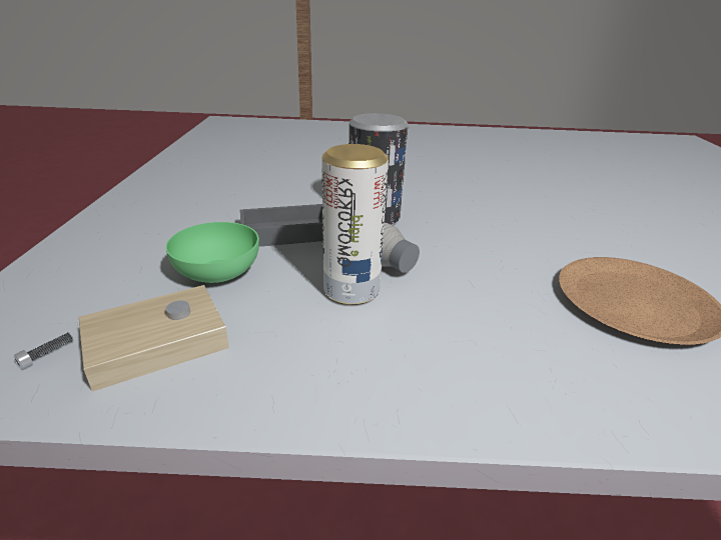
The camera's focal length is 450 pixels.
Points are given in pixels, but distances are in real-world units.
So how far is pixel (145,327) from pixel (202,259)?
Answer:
13 centimetres
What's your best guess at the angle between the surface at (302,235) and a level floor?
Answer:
90 degrees
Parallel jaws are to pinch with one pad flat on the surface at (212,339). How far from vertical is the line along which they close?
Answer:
90 degrees
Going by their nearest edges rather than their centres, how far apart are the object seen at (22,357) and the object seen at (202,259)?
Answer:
10 centimetres
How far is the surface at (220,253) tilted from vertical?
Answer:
54 degrees
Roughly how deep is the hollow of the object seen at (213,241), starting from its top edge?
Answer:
3 centimetres
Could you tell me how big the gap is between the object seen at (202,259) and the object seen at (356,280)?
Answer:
7 centimetres
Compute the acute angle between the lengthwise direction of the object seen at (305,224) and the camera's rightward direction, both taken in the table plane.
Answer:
14 degrees
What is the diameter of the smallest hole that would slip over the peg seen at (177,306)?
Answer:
2 centimetres
